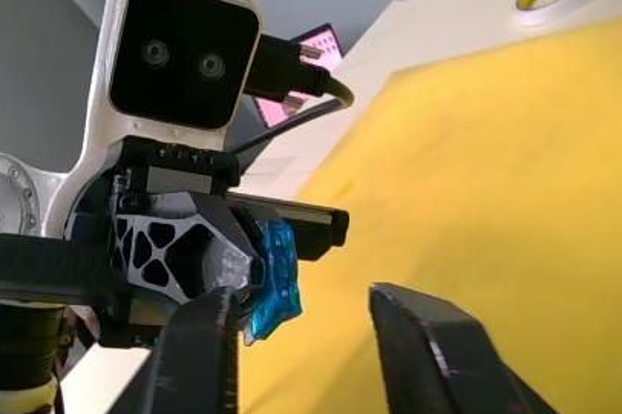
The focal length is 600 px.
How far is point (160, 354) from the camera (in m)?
0.074
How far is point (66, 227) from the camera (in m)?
0.186
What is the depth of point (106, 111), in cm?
18.9
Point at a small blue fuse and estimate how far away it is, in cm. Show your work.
Position in the image: (274, 282)
Edges: (270, 334), (290, 224)
Apparent size = √((290 − 270)² + (334 − 224)²) = 112 px
Real size ≈ 2.0 cm
Depth = focal length × real size ÷ apparent size = 600 × 2.0 ÷ 112 = 10.7 cm
